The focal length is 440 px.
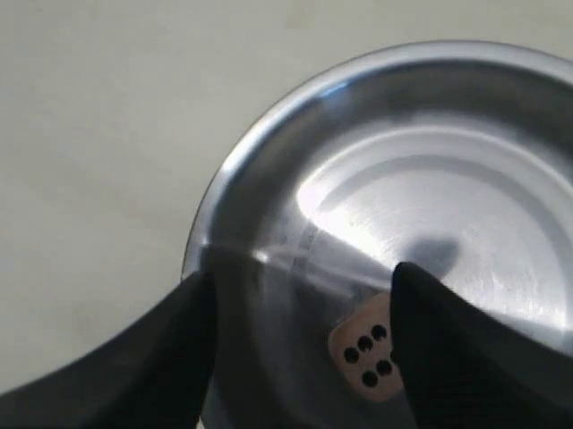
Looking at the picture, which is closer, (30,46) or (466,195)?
(466,195)

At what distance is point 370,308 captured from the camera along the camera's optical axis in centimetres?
16.4

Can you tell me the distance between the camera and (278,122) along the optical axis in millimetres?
166

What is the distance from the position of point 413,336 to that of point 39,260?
20.7 cm

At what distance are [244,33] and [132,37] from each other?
0.209ft

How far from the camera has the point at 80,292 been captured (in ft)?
0.740

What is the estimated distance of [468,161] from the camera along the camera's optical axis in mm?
184

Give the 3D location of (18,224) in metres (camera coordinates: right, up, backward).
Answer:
(-0.144, -0.015, -0.240)

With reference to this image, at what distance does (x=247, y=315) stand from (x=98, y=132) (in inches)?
5.02

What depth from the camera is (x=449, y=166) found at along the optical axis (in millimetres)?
186

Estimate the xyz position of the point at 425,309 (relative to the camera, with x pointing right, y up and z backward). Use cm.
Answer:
(2.9, -2.3, -9.1)

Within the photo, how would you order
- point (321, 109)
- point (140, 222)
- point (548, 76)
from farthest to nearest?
point (140, 222) → point (321, 109) → point (548, 76)

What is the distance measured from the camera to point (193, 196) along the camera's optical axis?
0.217 metres

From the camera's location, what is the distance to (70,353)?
0.222m

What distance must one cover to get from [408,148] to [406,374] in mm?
108

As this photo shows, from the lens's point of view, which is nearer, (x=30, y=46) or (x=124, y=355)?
(x=124, y=355)

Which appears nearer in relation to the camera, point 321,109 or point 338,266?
point 321,109

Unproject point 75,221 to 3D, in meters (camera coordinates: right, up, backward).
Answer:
(-0.109, -0.012, -0.232)

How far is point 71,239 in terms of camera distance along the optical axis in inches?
9.09

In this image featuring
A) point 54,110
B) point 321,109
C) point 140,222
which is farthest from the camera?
point 54,110

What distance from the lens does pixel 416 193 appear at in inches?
7.43

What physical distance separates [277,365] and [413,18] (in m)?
0.166

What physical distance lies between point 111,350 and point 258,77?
16.4 cm
